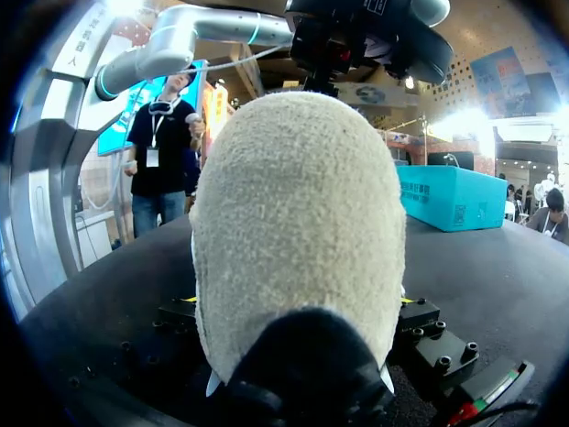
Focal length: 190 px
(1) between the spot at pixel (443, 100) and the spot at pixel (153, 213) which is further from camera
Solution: The spot at pixel (443, 100) is more distant.
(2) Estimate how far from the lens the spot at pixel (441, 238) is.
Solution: Looks like 0.3 m.
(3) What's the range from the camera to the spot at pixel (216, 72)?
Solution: The camera is 3.5 m from the spot at pixel (216, 72).
